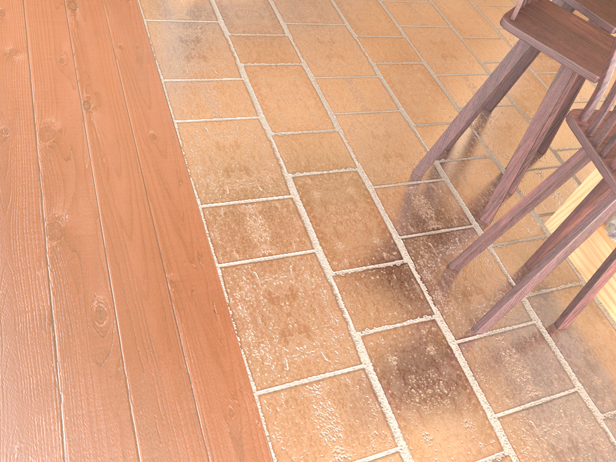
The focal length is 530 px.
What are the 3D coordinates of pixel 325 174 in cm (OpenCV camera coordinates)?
(8, -26, 249)

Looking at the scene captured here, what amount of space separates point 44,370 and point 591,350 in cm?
207

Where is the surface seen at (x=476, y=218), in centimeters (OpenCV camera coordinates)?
(80, -6, 255)

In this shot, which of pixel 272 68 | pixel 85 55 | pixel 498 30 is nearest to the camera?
pixel 85 55

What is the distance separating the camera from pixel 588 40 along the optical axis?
2.05 m

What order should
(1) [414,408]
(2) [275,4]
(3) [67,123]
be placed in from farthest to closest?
(2) [275,4] > (3) [67,123] > (1) [414,408]

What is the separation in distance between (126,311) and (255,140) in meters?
1.05

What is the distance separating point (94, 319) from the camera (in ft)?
5.89

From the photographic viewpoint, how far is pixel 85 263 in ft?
6.29

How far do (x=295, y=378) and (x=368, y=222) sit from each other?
824 mm

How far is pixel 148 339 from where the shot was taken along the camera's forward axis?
1797 millimetres

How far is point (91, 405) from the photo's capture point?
5.33 feet

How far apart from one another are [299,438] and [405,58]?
243cm

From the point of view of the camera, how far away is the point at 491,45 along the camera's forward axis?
3.67 meters

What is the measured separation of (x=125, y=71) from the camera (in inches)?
103

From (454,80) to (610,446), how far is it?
217 centimetres

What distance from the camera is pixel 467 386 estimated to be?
198 cm

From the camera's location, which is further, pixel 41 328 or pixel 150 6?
pixel 150 6

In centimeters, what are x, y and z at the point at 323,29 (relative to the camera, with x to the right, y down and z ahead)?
(9, -124, 328)

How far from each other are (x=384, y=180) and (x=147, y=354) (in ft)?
4.49

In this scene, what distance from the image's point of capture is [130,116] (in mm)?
2428

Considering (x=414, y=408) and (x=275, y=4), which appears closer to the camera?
(x=414, y=408)

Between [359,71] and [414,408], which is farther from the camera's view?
[359,71]
